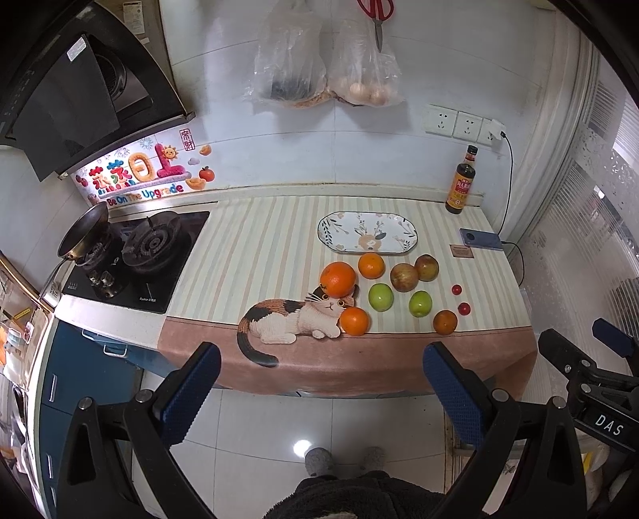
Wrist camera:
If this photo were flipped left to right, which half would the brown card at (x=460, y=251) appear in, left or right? left
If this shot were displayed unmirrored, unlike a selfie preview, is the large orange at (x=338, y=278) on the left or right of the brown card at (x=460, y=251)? left
